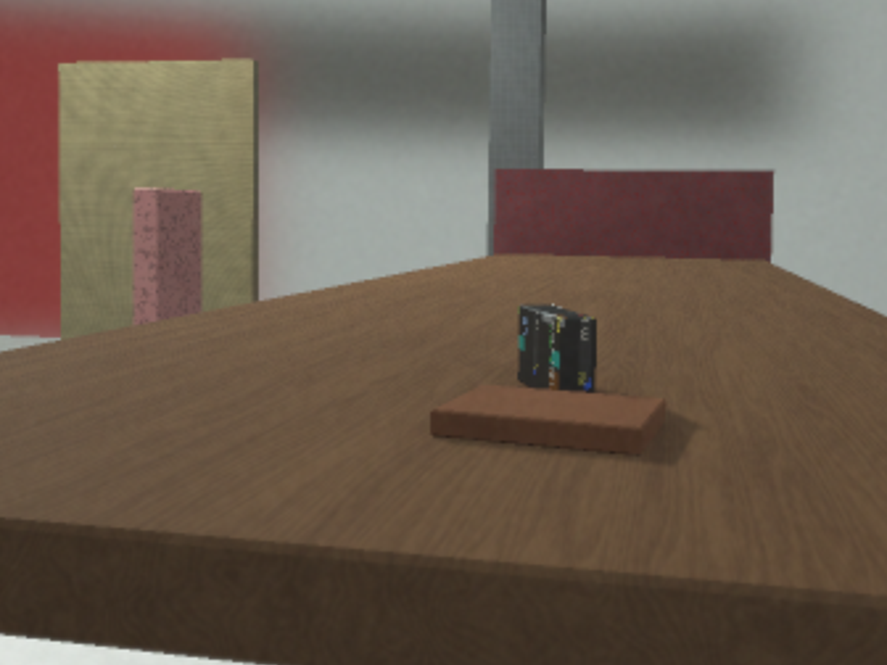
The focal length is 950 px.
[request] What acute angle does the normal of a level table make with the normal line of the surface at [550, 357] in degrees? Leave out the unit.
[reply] 90
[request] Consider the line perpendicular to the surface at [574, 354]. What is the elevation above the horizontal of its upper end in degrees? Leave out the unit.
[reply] 0
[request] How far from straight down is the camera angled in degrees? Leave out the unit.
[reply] 83
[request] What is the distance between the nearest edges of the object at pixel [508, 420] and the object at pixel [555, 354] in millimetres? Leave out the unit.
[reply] 14
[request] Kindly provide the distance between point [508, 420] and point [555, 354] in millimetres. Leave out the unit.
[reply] 74
